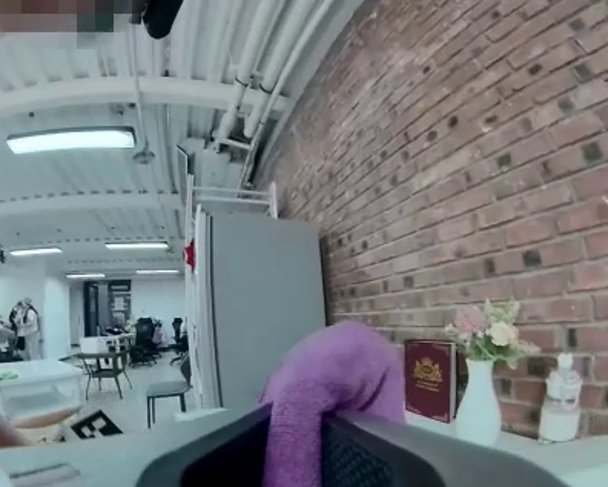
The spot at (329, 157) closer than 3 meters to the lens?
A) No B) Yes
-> B
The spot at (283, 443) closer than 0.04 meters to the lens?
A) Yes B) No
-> B
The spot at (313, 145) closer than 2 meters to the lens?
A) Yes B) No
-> A
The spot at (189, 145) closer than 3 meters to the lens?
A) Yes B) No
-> A
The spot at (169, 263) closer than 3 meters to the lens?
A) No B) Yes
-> A
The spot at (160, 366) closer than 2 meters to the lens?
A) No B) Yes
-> A
